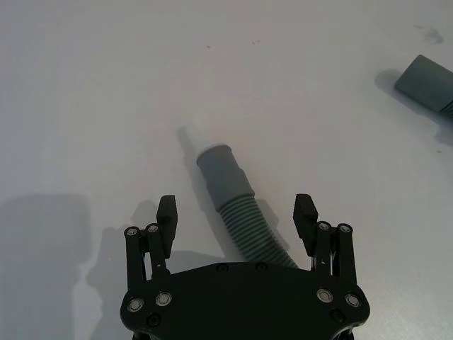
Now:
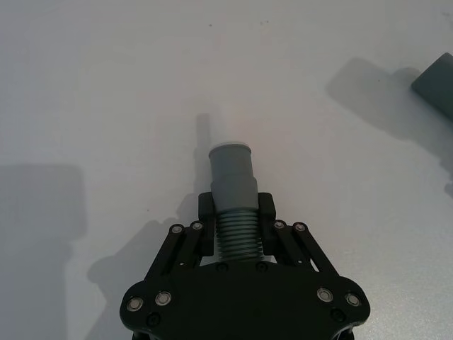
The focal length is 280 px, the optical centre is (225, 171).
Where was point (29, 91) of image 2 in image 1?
[56, 108]
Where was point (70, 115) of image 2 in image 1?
[91, 126]
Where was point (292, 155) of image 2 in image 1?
[283, 153]
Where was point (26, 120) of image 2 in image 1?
[54, 132]
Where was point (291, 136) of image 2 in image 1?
[281, 137]
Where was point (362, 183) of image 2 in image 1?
[347, 175]
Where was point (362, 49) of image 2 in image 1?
[343, 60]
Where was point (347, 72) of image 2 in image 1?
[330, 81]
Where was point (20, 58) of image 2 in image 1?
[49, 82]
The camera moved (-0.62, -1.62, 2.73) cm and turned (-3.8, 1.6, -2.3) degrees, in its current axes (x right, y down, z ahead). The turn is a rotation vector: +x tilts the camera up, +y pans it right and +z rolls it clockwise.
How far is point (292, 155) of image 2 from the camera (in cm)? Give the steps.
Match in image 1: (283, 153)
Lens distortion: small
With the camera's turn undone = (283, 153) rotated by (3.8, -1.6, 2.3) degrees = (276, 137)
Shift in y = 137 - 155 = -18 px
Pixels from centre = 137 - 171 = -34 px
Depth = (focal length · move down - pixels from centre · move ahead) / shift = (280 · (-1.62) - (-34) · 2.73) / (-18) = (-453.6 - (-92.82)) / (-18) = -360.78 / (-18) = 20.0 cm
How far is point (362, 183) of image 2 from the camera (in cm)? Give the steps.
Match in image 1: (347, 175)
Lens distortion: small
With the camera's turn undone = (347, 175) rotated by (3.8, -1.6, 2.3) degrees = (338, 161)
Shift in x = 338 - 362 = -24 px
Pixels from centre = 338 - 225 = 113 px
Depth = (focal length · move right - pixels from centre · move ahead) / shift = (280 · (-0.62) - 113 · 2.73) / (-24) = (-173.6 - 308.49) / (-24) = -482.09 / (-24) = 20.1 cm
